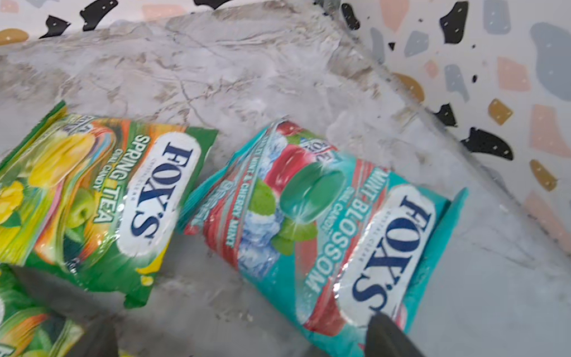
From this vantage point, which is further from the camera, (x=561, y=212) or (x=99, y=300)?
(x=561, y=212)

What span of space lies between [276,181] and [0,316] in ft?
0.552

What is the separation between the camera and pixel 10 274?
0.215m

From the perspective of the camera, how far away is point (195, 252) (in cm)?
26.0

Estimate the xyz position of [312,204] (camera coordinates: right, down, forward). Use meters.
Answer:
(0.015, 0.014, 0.244)

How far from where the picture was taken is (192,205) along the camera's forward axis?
25.5 cm

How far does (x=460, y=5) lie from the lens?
1.226 feet

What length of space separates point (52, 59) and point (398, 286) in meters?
0.380

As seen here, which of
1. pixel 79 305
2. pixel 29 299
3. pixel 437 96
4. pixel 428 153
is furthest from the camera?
pixel 437 96

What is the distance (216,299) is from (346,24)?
1.429 ft

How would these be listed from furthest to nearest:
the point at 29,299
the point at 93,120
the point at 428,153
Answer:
the point at 428,153 > the point at 93,120 > the point at 29,299

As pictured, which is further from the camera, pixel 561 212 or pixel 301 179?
pixel 561 212

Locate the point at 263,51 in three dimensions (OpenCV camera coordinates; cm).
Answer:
(-2.7, -13.5, 41.0)

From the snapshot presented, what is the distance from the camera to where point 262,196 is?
9.70 inches

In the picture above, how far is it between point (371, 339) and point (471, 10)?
1.181 feet

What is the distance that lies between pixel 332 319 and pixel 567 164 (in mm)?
248

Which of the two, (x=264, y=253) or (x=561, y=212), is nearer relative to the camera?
(x=264, y=253)

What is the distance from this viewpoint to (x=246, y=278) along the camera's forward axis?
9.35 inches

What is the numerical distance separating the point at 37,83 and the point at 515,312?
0.427 meters

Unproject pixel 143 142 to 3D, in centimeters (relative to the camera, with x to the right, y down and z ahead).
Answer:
(-10.5, -2.5, 26.3)

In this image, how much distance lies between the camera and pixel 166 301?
238 mm

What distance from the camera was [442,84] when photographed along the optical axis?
0.423 meters

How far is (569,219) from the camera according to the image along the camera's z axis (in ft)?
1.143
